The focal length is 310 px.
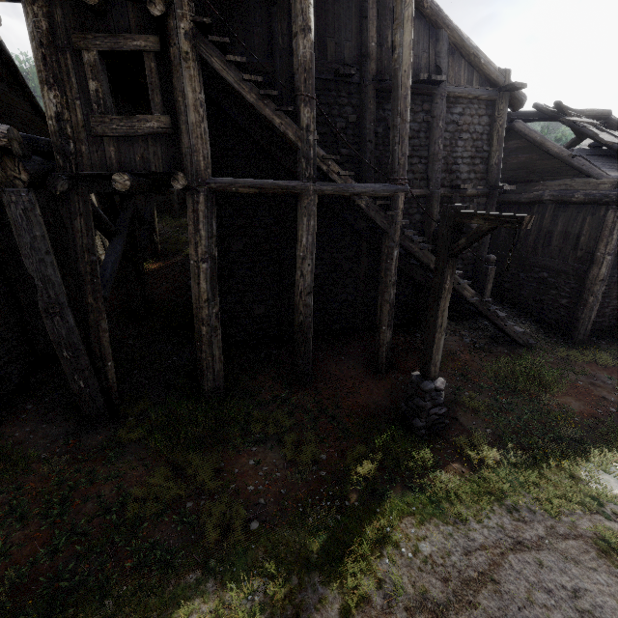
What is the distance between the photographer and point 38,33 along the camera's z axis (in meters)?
5.00

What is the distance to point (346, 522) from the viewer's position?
4875mm

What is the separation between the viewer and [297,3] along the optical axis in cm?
582

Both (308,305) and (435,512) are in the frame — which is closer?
(435,512)

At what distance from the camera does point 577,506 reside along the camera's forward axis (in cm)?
510

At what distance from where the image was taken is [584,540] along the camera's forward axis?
465 centimetres

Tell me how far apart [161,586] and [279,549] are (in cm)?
153

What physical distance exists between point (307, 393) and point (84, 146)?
702 centimetres

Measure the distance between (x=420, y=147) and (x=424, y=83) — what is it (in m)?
1.66

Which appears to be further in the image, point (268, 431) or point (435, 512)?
point (268, 431)

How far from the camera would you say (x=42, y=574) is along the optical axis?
4051mm

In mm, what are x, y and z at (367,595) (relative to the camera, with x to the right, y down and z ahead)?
(737, 3610, 3896)

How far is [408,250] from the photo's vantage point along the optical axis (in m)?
8.17

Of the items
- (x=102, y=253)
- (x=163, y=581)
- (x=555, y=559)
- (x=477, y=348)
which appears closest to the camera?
(x=163, y=581)

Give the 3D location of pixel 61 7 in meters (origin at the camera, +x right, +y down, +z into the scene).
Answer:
(-4.05, -4.94, 5.06)

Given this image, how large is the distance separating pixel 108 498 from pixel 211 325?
354 cm

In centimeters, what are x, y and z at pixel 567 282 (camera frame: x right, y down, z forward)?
(952, -98, 1138)

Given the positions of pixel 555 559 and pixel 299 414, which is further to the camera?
pixel 299 414

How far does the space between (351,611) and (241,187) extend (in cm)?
700

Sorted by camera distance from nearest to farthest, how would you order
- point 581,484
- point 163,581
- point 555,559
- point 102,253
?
point 163,581 → point 555,559 → point 581,484 → point 102,253

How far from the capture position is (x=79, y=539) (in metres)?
4.48

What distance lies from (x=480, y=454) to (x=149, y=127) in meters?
9.04

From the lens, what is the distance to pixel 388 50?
28.2ft
